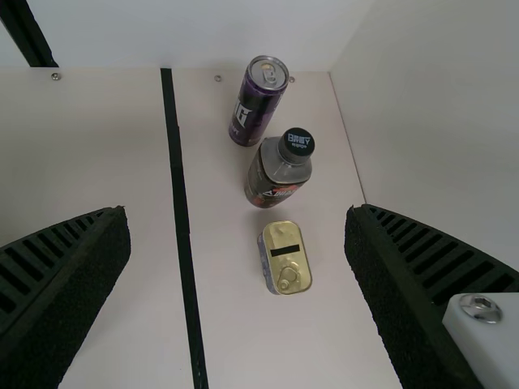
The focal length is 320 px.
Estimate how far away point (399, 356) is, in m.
0.074
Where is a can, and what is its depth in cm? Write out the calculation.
Pixel: (265, 79)
Edges: (238, 95), (276, 107)
Span in the image = √((276 - 238)² + (107 - 95)²) = 40 px
True span ≈ 5.4 cm
Depth = focal length × true span / span in the image = 320 × 5.4 / 40 = 43.2 cm
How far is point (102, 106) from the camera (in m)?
0.497
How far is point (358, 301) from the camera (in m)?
0.491
